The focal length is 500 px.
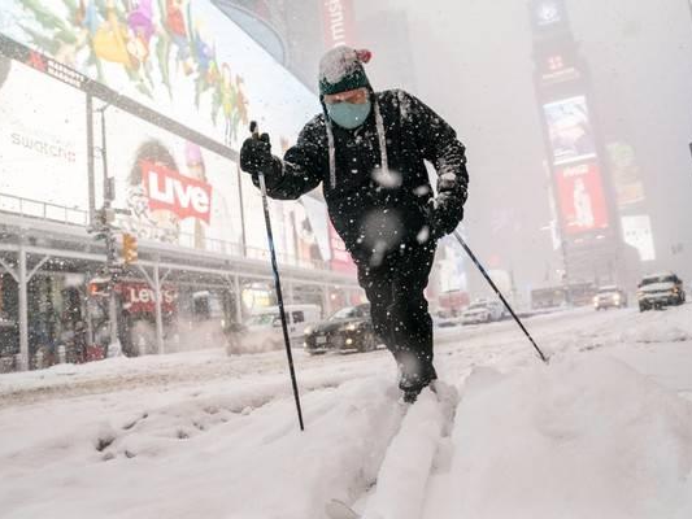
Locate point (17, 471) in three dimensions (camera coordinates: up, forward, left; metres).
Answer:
(-0.89, 2.13, 1.37)

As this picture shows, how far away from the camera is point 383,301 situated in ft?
8.31

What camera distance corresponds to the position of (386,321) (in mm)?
2513

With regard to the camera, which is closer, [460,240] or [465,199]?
[465,199]

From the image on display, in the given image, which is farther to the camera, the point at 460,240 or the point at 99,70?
the point at 99,70

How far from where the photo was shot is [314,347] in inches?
487

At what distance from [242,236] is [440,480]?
118 feet

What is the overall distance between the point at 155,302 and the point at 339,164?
69.2ft

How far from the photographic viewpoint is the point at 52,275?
20639 millimetres

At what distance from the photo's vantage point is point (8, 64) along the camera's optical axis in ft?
71.8

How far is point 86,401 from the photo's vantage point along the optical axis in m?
5.57

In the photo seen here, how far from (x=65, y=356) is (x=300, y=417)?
2041cm

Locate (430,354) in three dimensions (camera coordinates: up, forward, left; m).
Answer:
(-0.46, 2.39, -0.41)

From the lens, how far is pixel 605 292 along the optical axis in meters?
29.4

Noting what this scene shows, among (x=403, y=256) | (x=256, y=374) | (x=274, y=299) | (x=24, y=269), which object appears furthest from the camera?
(x=274, y=299)

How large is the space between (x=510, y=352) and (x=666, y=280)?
17810mm

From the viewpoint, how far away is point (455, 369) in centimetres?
526

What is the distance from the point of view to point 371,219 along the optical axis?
2443 millimetres

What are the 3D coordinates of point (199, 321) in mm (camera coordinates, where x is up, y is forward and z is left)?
(-3196, 26025, 7591)

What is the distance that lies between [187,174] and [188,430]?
31.4 metres

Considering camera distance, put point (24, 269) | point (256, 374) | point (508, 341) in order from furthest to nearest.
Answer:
point (24, 269)
point (508, 341)
point (256, 374)

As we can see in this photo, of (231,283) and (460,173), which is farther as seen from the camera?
(231,283)

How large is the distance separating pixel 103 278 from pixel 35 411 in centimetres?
1401
